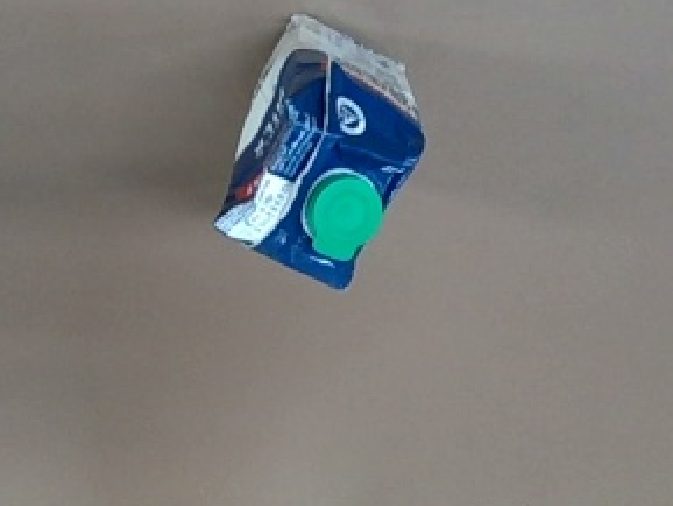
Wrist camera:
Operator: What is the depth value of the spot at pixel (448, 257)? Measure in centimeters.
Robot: It's about 60.3 centimeters away.
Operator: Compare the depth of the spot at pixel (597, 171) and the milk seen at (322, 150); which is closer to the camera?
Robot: Going with the milk seen at (322, 150).
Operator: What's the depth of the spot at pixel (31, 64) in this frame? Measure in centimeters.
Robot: Somewhere near 54.8 centimeters.
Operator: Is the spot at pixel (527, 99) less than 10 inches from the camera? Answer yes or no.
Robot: no
